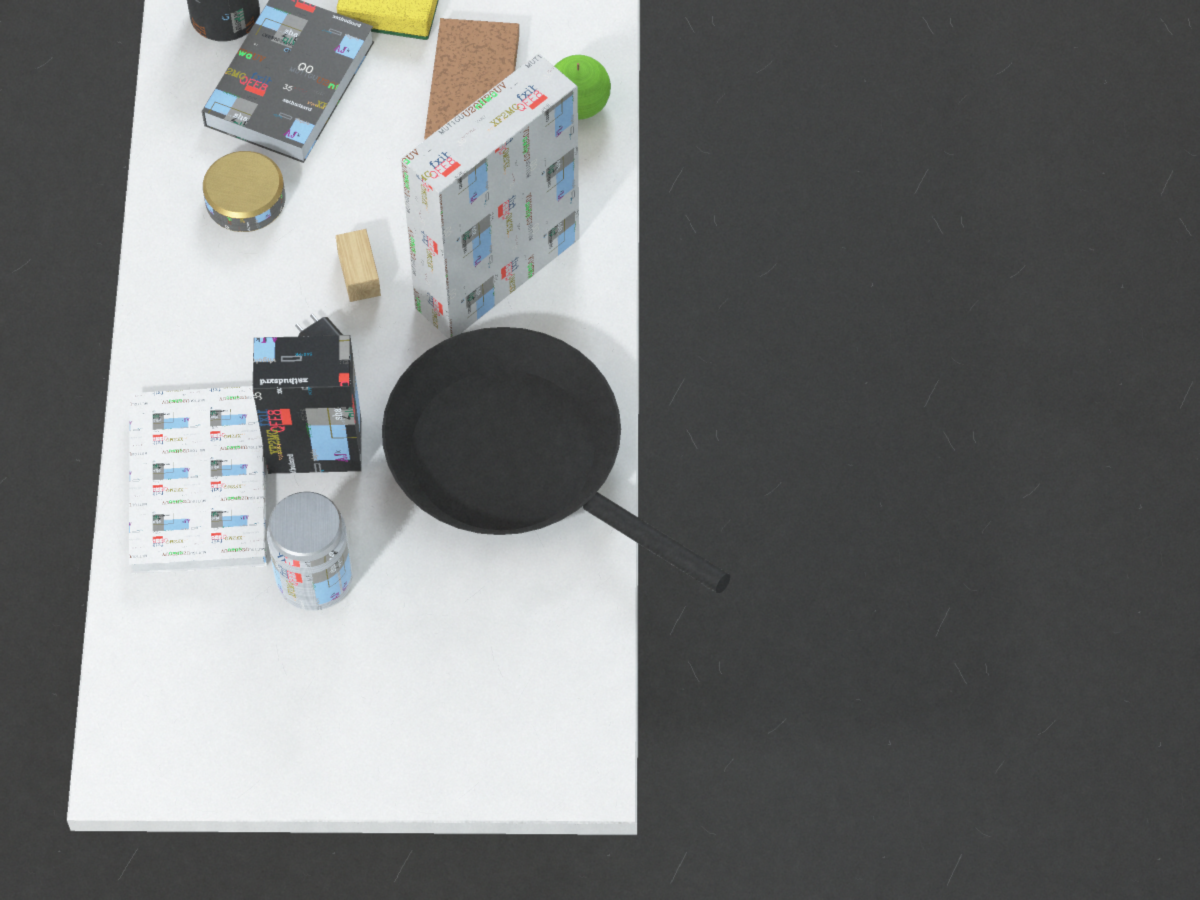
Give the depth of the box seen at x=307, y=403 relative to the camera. 3.17 meters
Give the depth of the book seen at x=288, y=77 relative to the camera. 3.49 meters
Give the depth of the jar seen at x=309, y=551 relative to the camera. 3.11 meters
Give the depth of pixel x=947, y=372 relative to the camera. 4.05 meters
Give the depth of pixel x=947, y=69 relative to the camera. 4.28 meters
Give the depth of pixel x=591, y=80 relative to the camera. 3.45 meters
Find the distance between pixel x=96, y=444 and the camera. 4.00 meters
